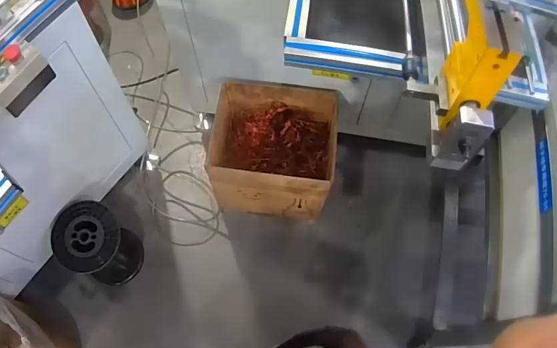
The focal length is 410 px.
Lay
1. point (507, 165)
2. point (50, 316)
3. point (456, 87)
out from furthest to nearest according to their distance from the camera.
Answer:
1. point (50, 316)
2. point (507, 165)
3. point (456, 87)

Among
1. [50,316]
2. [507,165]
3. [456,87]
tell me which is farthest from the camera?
[50,316]

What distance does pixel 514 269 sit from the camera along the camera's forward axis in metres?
0.84

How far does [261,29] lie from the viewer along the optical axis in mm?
1044

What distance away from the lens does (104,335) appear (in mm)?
1217

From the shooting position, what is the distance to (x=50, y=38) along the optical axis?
0.78m

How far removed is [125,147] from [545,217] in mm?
1267

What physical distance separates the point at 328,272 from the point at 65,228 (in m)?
0.89

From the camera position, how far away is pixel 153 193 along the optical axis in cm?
151.6

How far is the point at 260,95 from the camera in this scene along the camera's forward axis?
1.29 meters

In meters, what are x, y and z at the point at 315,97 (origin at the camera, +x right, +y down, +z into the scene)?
(0.119, -0.239, 1.291)

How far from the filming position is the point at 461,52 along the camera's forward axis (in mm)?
526

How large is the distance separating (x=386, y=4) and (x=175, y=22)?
605 mm

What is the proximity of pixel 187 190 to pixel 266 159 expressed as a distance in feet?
1.34

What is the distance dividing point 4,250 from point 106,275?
40.4 centimetres

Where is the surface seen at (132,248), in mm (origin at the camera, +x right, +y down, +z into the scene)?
(-525, 282, 1420)

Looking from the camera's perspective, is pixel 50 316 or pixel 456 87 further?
pixel 50 316

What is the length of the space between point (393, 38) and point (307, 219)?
0.83 metres

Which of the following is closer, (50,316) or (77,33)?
(77,33)

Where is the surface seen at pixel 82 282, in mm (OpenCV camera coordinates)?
(-698, 415, 1346)

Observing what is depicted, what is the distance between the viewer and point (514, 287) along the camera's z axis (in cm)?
81.5

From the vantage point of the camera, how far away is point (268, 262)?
1.39m
